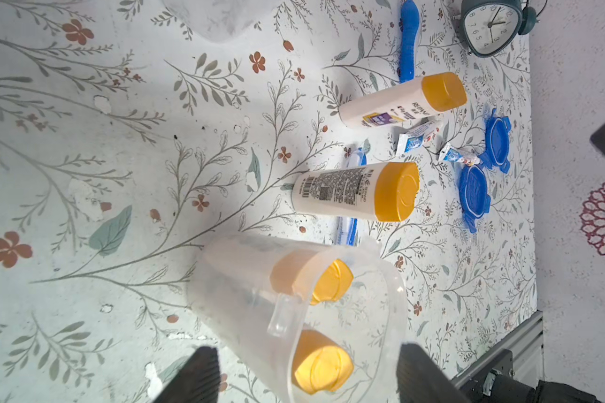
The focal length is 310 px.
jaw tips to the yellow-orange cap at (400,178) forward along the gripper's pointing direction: 13 cm
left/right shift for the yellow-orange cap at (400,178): right by 6 cm
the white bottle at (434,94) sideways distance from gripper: right by 10 cm
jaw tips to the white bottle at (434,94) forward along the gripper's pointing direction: 20 cm
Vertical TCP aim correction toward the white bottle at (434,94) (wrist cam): up
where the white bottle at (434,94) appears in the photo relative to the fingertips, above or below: above
